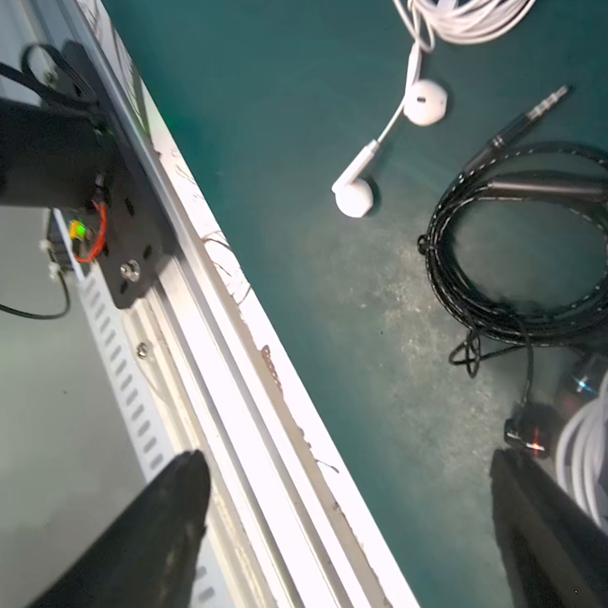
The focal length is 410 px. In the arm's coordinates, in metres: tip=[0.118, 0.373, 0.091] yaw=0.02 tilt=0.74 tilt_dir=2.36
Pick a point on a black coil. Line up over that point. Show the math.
Black coil: at (552, 237)
Going straight down, the gripper lands at: (450, 393)
Error right in the image: about 0.038 m
Error up in the image: about 0.057 m
Image right, in the arm's axes = (cos(yaw), sin(yaw)) = (cos(0.02), sin(0.02)) = (1.000, 0.020)
Image up, in the arm's axes = (-sin(yaw), cos(yaw)) = (-0.020, 1.000)
Move = error right * image right + error up * image up = 0.038 * (1.000, 0.020) + 0.057 * (-0.020, 1.000) = (0.037, 0.058) m
Target = tip + move = (0.118, 0.373) + (0.037, 0.058) = (0.155, 0.431) m
Distance to move = sqrt(0.037^2 + 0.058^2) = 0.069 m
Lined up before the move (within 0.02 m)? 0.069 >= 0.02, so no
